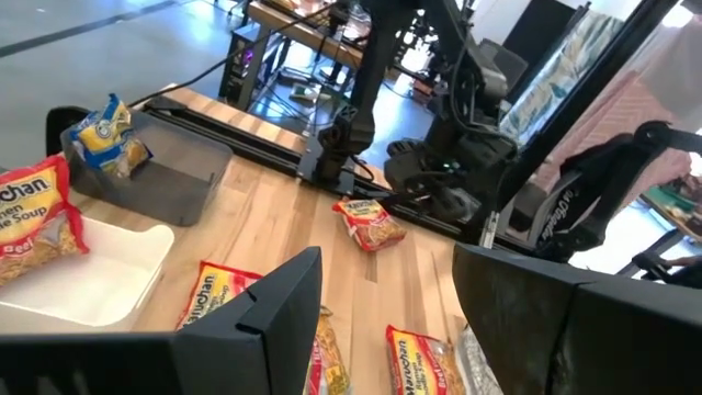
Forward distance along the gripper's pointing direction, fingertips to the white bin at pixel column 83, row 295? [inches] Approx. 9.1in
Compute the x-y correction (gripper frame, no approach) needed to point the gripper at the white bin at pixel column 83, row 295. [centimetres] Left: 31.1cm, then down: 17.6cm
